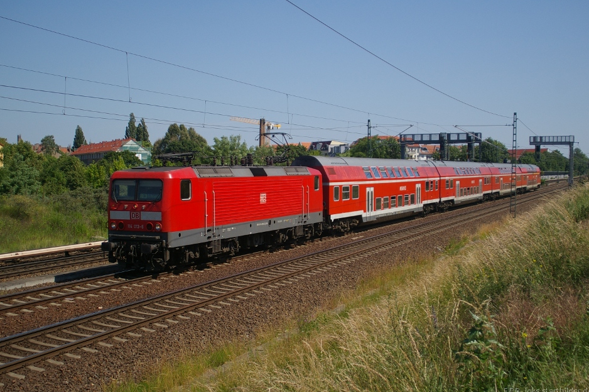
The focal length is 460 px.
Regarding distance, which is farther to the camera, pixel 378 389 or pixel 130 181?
pixel 130 181

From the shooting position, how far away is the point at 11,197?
1014 inches

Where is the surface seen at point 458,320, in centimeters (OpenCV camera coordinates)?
(239, 181, 669)

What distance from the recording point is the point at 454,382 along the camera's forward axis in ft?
15.9

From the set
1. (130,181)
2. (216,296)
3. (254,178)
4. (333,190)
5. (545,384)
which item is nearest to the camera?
(545,384)

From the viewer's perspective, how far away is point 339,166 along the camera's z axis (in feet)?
72.5

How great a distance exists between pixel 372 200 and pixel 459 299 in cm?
1842

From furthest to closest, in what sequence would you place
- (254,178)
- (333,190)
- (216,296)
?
(333,190) → (254,178) → (216,296)

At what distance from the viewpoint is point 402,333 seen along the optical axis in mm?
5842

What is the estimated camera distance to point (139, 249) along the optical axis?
44.2 feet

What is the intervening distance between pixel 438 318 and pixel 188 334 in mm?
4909

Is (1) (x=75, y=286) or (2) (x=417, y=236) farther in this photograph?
(2) (x=417, y=236)

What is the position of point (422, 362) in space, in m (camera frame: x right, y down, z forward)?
(1.42, 1.85, 5.10)

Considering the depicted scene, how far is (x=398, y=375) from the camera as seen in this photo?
5039mm

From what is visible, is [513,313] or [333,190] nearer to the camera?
[513,313]

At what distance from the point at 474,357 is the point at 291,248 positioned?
14.3 meters

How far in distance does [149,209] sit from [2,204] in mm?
16142

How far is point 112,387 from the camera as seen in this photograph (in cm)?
661

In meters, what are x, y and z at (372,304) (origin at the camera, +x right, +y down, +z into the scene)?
(1.59, 2.22, 9.34)

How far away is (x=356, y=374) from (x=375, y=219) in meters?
19.5

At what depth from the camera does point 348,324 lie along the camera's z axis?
275 inches

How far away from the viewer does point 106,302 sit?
11.1 m

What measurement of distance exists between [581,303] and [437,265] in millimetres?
6181
